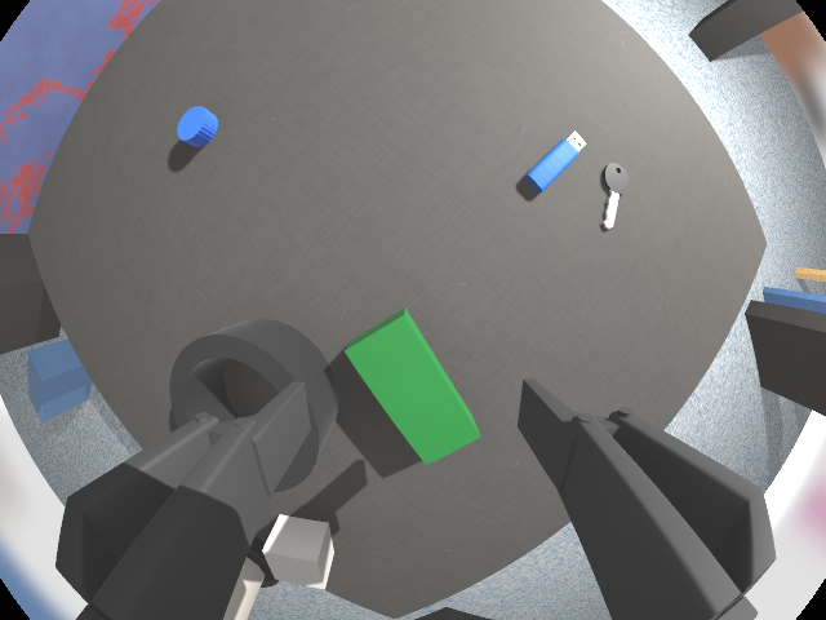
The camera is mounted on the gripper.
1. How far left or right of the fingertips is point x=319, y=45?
Left: 2.6 inches
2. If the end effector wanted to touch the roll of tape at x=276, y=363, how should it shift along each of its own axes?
Left: 2.6 inches, up: 0.4 inches, forward: 0.9 inches
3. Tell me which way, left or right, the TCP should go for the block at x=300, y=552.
Left
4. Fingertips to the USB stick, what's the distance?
About 6.5 inches
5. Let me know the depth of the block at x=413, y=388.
About 6.3 inches
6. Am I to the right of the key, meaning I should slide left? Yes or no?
No
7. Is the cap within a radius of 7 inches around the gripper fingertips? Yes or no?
No
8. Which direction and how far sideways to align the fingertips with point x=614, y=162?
Right: 5.7 inches
